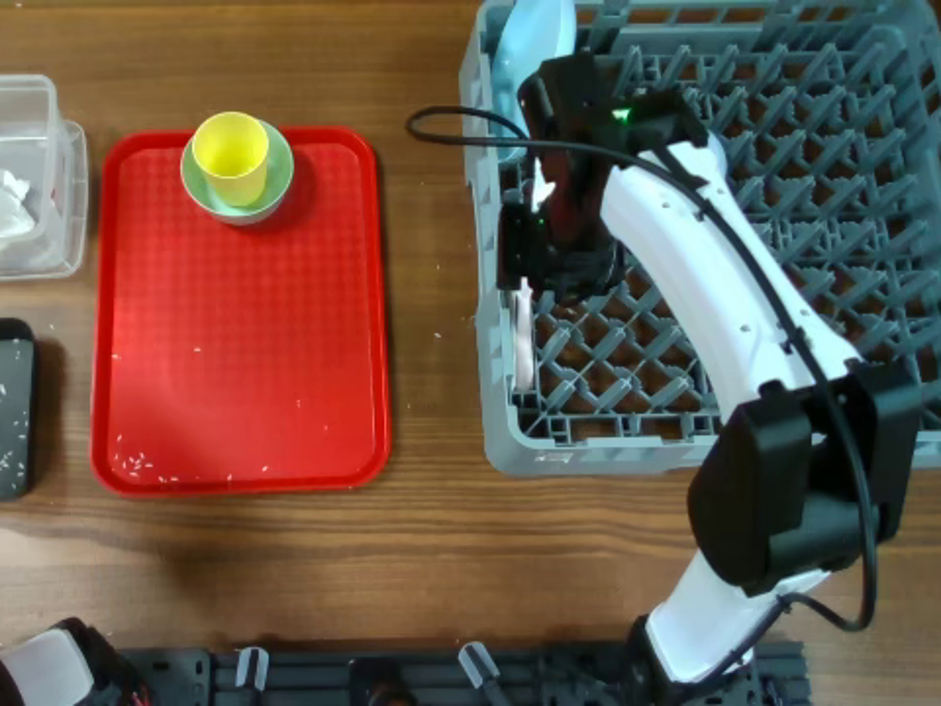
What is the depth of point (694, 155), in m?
0.543
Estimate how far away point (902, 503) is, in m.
0.471
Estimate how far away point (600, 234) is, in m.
0.659
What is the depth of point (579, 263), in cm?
71.1
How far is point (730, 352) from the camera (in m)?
0.476
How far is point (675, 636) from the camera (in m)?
0.650
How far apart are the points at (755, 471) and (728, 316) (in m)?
0.088
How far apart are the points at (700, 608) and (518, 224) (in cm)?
32.6
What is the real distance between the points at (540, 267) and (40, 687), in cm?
48.4
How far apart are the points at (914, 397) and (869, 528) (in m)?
0.081
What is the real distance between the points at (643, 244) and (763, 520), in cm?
18.0
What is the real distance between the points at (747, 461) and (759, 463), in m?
0.008
